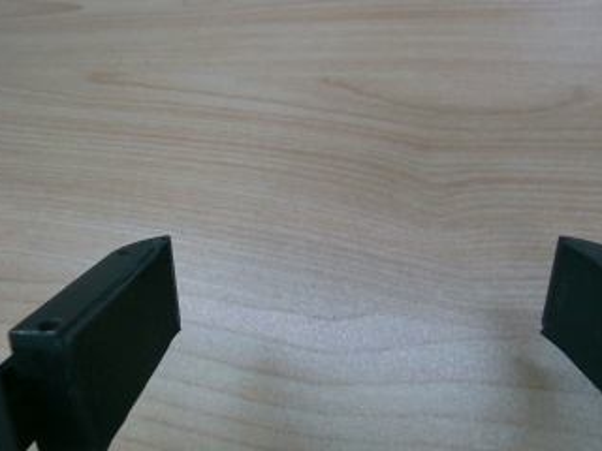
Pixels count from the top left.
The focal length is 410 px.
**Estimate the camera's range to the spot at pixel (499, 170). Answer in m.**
Approx. 0.135 m

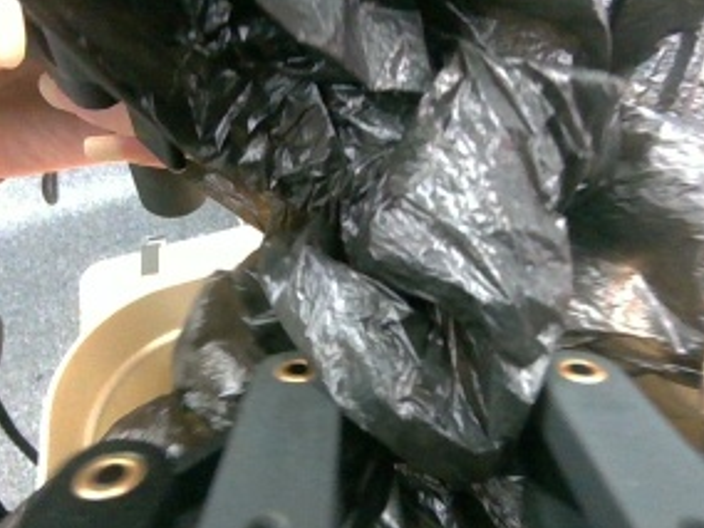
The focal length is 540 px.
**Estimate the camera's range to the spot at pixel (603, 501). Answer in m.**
Approx. 0.053 m

